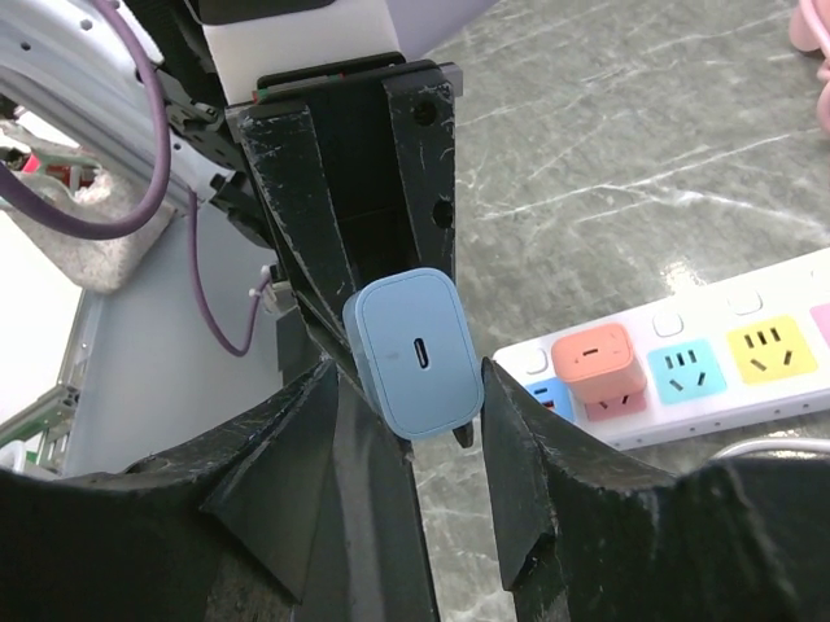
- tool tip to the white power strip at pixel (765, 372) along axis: 6.3 cm.
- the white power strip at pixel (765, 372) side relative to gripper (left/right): Right.
